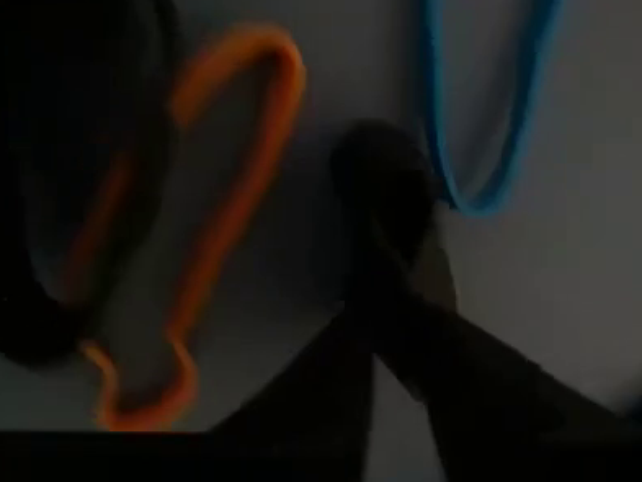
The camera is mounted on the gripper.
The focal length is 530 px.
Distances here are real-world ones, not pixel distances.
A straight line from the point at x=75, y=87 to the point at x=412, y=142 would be 0.058 metres long.
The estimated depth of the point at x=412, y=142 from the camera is 0.101 metres.
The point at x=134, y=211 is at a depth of 0.083 metres.
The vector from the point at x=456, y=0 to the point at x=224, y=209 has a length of 0.056 metres.
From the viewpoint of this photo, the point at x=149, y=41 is 0.078 metres away.
